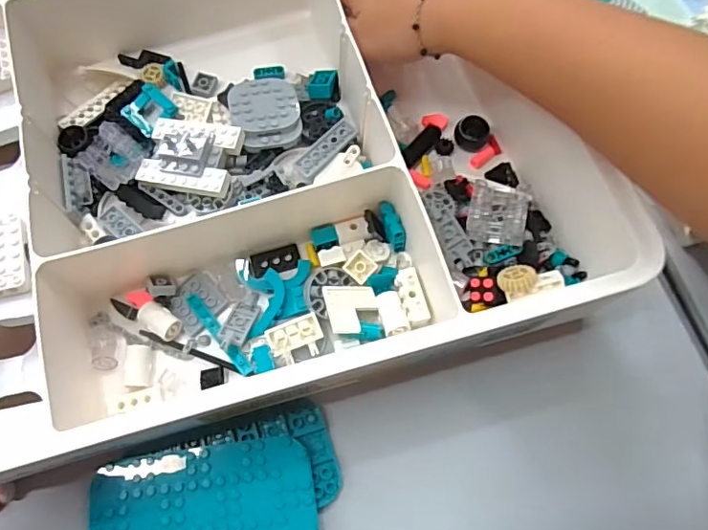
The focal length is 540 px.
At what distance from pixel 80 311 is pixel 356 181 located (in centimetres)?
18.9

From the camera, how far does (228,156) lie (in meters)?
0.352

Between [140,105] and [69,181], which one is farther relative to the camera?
[140,105]

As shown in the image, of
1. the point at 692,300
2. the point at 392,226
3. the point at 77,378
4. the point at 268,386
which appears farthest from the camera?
the point at 692,300

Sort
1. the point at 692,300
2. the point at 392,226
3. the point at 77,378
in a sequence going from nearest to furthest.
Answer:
the point at 77,378 → the point at 392,226 → the point at 692,300

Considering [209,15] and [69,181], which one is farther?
[209,15]

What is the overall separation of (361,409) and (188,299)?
0.127m

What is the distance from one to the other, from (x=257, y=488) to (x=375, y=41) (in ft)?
0.893

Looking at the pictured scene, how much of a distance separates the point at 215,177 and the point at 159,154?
0.044 metres

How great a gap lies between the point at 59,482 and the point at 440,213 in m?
0.286

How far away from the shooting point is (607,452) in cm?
32.8

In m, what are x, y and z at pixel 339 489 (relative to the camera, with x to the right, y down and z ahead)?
(-0.010, 0.129, 0.313)

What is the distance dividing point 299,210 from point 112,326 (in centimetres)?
14.0

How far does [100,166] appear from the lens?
34.8cm

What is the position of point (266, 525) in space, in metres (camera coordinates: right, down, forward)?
(-0.050, 0.143, 0.293)

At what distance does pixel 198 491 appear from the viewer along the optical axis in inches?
11.69

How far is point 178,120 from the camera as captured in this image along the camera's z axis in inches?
14.30

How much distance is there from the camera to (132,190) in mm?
350

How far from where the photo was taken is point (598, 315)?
1.182ft

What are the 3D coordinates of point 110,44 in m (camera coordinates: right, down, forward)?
(-0.186, -0.167, 0.387)

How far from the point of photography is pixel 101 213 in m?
0.343

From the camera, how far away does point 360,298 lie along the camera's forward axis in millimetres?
323

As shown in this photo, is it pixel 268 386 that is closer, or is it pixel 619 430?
pixel 268 386
